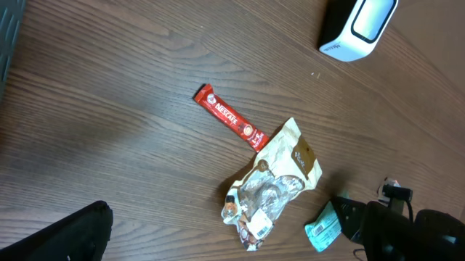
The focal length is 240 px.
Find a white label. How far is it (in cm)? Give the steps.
Position in the image: (260, 224)
Edge pixels: (251, 232), (267, 216)
Span in the image = √((267 − 251)² + (232 − 216)²) = 23 px
True span ≈ 3.9 cm
Distance = focal length × true span / span in the image = 240 × 3.9 / 23 = 40.7 cm
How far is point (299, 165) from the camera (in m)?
0.44
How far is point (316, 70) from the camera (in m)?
0.47
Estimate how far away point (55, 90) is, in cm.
28.8
